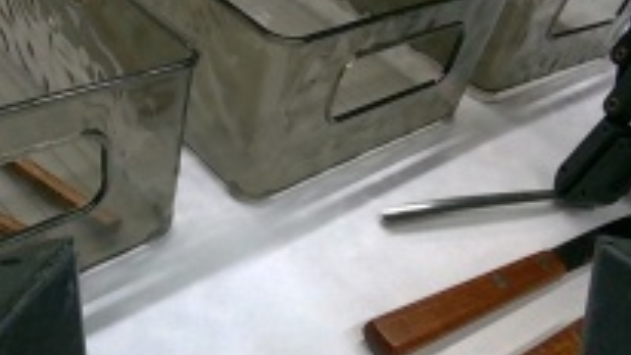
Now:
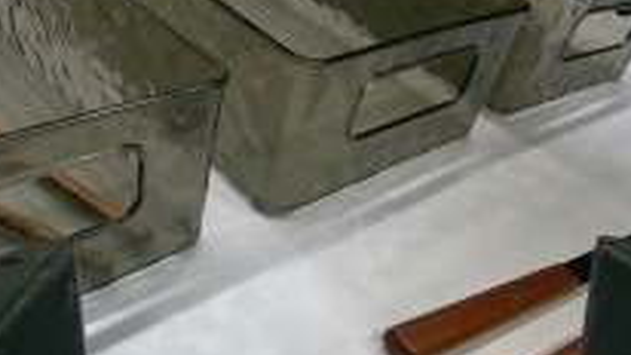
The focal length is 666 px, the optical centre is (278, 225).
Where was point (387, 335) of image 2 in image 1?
[367, 327]
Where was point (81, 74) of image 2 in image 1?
[46, 53]
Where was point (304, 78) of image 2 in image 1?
[280, 57]
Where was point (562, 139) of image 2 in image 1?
[549, 118]
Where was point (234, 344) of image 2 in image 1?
[207, 338]
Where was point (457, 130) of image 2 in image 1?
[442, 110]
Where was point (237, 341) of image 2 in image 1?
[210, 335]
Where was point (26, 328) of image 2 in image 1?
on the gripper
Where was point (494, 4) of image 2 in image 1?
out of view
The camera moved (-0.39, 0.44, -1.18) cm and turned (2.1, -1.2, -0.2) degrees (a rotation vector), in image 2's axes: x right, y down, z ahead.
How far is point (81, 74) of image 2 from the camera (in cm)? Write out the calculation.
Same point in image 1: (46, 53)
Lens distortion: small
Corrected for the turn = (46, 53) rotated by (-2.1, 1.2, 0.2) degrees = (64, 79)
Disparity in x = 64 - 81 = -17 px
Pixels from centre = 64 - 278 = -214 px
Depth = (focal length * move right - pixels from centre * move ahead) / disparity = (666 * (-0.39) - (-214) * (-1.18)) / (-17) = (-259.74 - 252.52) / (-17) = -512.26 / (-17) = 30.1 cm
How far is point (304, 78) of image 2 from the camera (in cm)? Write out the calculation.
Same point in image 1: (280, 57)
Lens distortion: small
Corrected for the turn = (280, 57) rotated by (-2.1, 1.2, 0.2) degrees = (294, 83)
Disparity in x = 294 - 304 = -10 px
Pixels from centre = 294 - 278 = 16 px
Depth = (focal length * move right - pixels from centre * move ahead) / disparity = (666 * (-0.39) - 16 * (-1.18)) / (-10) = (-259.74 - (-18.88)) / (-10) = -240.86 / (-10) = 24.1 cm
